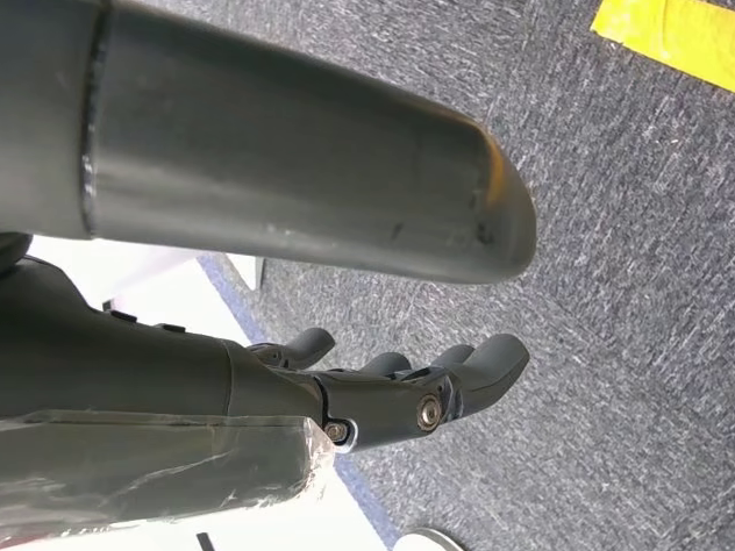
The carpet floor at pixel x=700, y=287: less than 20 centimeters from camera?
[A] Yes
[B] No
[B] No
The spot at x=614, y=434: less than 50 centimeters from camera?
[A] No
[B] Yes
[A] No
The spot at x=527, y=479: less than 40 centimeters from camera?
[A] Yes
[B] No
[B] No
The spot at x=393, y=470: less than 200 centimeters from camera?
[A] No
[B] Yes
[B] Yes
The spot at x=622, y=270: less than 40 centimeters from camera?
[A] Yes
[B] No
[B] No
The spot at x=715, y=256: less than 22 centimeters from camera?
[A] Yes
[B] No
[B] No
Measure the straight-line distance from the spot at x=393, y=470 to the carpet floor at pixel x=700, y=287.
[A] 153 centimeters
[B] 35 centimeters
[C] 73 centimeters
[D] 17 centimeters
[C] 73 centimeters
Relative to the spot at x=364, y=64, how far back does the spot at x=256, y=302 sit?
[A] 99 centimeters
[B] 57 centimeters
[B] 57 centimeters
